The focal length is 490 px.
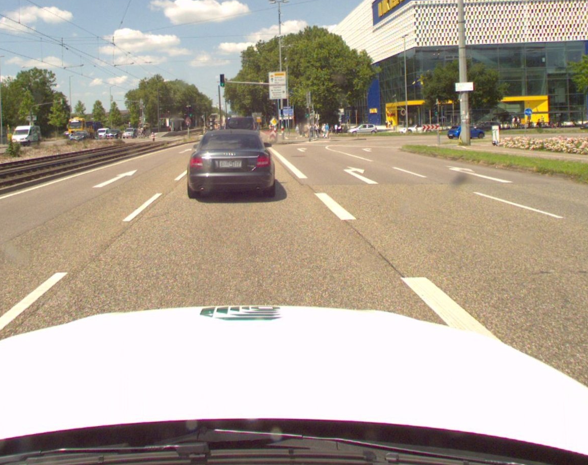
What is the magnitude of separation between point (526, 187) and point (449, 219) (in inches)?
193

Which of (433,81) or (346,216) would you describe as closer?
(346,216)

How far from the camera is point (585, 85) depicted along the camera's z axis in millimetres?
81527

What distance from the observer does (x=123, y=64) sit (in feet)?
90.7

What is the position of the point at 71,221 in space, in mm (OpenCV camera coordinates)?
(-3525, -133, 7520)

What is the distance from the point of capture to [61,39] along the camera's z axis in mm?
26694

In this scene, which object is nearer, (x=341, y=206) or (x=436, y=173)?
(x=341, y=206)

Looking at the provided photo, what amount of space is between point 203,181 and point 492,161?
40.7ft

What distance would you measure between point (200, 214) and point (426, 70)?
7750 centimetres

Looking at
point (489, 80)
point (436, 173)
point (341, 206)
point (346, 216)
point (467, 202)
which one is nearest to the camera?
point (346, 216)

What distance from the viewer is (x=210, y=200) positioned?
9831 mm

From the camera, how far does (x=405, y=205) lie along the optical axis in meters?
9.26

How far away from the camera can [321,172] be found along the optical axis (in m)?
15.3

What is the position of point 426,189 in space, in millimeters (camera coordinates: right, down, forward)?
(2906, -1011, 11588)

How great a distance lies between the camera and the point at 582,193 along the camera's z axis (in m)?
11.2

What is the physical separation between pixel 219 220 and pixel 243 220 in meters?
0.38

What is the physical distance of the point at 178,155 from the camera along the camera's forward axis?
23791 millimetres

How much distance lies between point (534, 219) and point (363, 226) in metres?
2.76

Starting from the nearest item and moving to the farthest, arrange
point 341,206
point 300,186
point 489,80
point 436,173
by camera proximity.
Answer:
point 341,206, point 300,186, point 436,173, point 489,80

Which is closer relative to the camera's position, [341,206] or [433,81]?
[341,206]

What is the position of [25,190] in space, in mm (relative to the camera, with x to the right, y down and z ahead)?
(-6584, -935, 11372)

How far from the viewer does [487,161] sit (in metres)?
18.3

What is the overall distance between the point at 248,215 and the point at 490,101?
76.5 m
